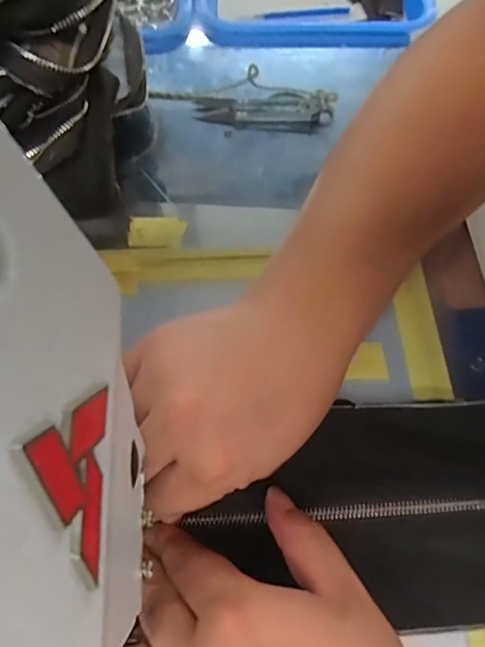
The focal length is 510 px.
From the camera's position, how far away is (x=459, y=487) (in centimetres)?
29.1

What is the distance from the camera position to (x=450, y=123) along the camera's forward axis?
0.297 meters

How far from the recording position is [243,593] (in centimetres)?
19.7

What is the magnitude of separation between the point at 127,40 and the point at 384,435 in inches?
13.60

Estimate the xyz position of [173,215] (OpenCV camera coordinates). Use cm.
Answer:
(-5.0, -7.8, 36.9)

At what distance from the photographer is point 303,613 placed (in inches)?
7.70

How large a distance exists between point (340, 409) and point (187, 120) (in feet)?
0.877

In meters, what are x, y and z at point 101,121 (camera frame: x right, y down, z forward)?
(-0.097, -0.138, 0.348)

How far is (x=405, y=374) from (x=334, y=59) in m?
0.293

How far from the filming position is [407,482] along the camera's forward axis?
0.959 ft

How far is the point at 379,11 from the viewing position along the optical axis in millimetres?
509

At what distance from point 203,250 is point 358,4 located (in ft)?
1.129

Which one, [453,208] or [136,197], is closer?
[453,208]

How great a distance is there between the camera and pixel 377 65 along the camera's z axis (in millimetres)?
449

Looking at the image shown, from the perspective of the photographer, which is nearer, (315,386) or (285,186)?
(315,386)

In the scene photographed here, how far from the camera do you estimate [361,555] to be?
0.268 metres

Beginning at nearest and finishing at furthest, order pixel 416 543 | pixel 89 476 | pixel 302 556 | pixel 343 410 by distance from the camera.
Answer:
pixel 89 476
pixel 302 556
pixel 416 543
pixel 343 410

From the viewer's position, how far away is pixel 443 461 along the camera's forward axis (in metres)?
0.296

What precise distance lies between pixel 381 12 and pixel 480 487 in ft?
1.502

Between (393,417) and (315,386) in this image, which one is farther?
(393,417)

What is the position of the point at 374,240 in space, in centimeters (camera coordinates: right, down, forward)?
(7.1, -4.5, 27.6)

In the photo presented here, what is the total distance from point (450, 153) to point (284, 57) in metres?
0.222

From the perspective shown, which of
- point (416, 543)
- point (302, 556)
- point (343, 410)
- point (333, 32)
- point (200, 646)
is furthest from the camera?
point (333, 32)
